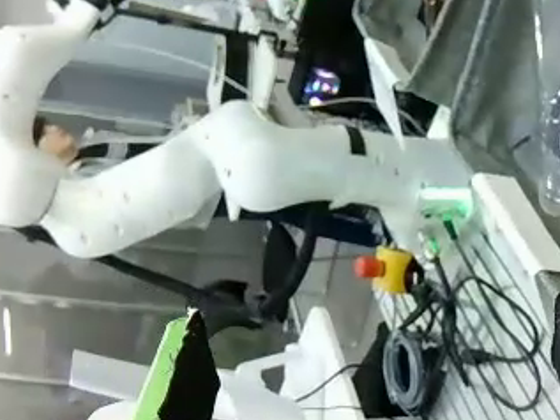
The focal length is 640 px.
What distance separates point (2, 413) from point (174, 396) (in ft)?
10.118

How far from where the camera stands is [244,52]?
7.281ft

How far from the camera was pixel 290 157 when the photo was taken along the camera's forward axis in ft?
2.789

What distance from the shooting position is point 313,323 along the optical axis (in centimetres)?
120.5

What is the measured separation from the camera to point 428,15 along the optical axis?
776 millimetres

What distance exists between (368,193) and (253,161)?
0.201 m

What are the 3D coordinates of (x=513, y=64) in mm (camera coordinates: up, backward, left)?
(140, -581, -223)

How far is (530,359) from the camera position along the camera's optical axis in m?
0.777

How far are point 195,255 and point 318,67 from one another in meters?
1.610

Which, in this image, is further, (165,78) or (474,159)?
(165,78)

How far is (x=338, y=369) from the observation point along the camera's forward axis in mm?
1099

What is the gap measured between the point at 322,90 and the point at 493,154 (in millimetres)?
1811

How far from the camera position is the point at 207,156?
84.8 centimetres

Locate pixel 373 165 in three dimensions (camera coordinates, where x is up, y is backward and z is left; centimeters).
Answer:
(6.5, -92.1, -13.4)

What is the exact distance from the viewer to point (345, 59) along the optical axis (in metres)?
2.254

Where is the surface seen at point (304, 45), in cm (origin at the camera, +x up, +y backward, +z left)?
(56.3, -215.1, -7.9)

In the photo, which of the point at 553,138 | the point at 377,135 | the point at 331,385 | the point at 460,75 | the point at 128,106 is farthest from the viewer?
the point at 128,106

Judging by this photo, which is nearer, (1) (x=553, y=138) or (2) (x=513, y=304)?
(1) (x=553, y=138)

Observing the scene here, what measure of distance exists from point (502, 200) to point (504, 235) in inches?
1.33

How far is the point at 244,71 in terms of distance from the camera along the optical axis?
223.0cm

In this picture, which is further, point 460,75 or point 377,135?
point 377,135

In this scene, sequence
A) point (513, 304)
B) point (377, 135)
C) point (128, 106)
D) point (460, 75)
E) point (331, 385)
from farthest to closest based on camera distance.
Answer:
1. point (128, 106)
2. point (331, 385)
3. point (377, 135)
4. point (513, 304)
5. point (460, 75)

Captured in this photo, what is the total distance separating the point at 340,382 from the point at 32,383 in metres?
2.328
